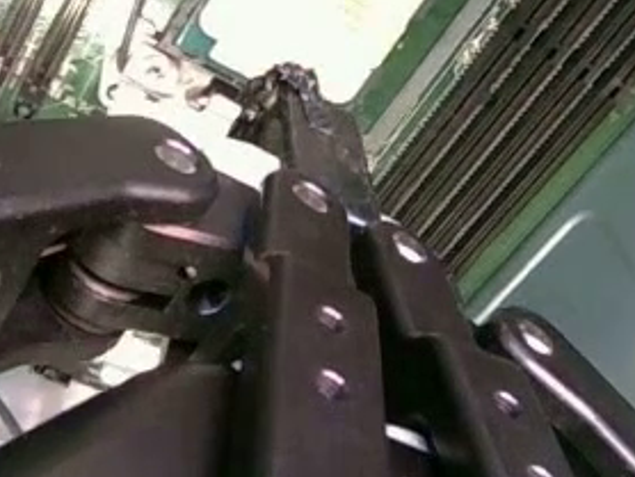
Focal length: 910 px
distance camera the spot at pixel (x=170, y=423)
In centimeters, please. 8.2 centimeters.
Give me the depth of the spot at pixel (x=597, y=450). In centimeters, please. 11.7 centimeters.
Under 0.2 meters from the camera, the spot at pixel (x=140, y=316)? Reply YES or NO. YES.
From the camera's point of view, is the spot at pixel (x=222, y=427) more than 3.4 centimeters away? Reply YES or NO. YES.
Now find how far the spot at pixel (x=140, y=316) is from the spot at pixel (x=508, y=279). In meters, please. 0.165 meters.
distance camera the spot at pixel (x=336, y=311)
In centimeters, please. 10.0 centimeters.
